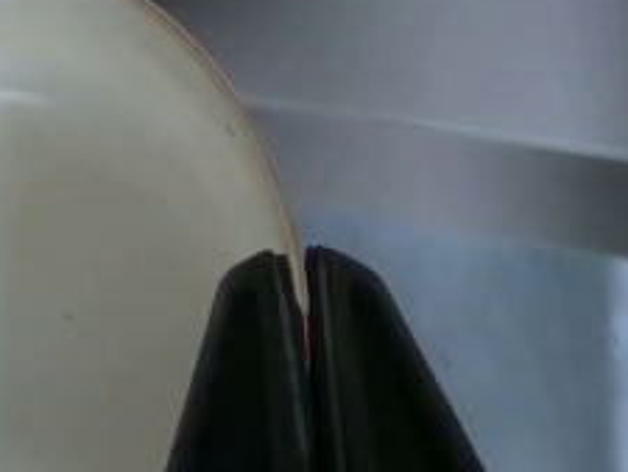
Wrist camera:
[request] Where along the depth axis is the surface at (590, 96), counting from the camera? A rough figure will do.
[reply] Looking through the camera, the surface at (590, 96) is about 0.55 m away.
[request] Report the depth value at the surface at (62, 249). A rough figure will do.
[reply] Measured from the camera, the surface at (62, 249) is 0.17 m away.
[request] Give me the depth of the surface at (6, 93). A rough figure will do.
[reply] From where the picture was taken, the surface at (6, 93) is about 0.17 m away.
[request] What distance is the surface at (157, 202) from the camera at? A rough figure will do.
[reply] The camera sees the surface at (157, 202) at a depth of 0.16 m.
[request] How far from the camera would you say the surface at (487, 283) is? A rough figure will do.
[reply] From the lens, the surface at (487, 283) is about 0.93 m away.
